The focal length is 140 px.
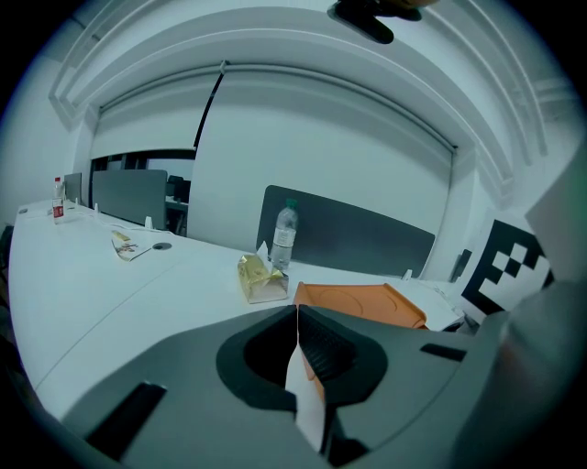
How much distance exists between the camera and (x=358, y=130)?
643mm

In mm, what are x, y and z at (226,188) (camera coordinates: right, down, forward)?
(-387, -268, 703)

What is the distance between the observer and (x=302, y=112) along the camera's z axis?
61.3 cm

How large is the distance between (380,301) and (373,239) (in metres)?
0.307

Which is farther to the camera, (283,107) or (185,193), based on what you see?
(185,193)

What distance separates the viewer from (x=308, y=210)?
466 millimetres

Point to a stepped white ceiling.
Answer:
[276, 38]

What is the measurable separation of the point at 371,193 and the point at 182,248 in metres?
0.953

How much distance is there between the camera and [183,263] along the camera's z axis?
0.341 meters

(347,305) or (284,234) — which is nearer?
(347,305)

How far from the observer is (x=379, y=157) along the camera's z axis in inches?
26.82

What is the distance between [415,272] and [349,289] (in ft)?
1.884

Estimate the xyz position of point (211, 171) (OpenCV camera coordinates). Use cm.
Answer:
(-47.8, -36.7, 67.6)

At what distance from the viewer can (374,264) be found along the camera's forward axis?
547 mm

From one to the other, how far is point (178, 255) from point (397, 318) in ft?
1.995

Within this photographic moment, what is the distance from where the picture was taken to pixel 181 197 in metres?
1.308

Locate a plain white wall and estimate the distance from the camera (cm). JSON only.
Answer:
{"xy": [312, 147], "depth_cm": 66.5}

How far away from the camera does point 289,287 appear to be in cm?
37.2

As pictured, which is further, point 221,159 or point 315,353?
point 221,159
